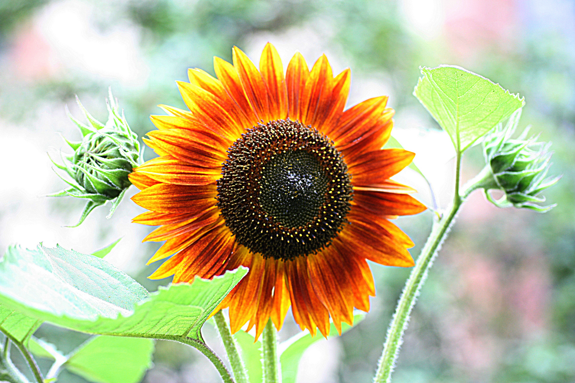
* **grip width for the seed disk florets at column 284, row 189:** 6.3 centimeters
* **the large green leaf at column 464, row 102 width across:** 4.1 centimeters
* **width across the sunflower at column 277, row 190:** 13.1 centimeters
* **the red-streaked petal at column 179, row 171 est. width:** 1.1 centimeters
